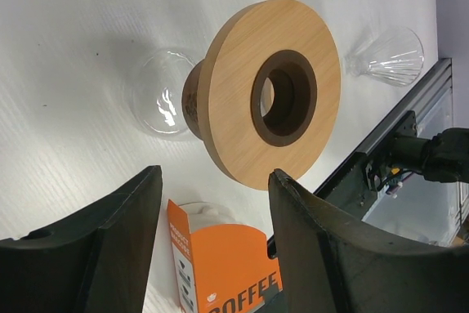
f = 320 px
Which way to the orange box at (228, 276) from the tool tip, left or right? right
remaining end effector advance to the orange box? around 1.9 centimetres
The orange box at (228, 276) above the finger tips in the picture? no
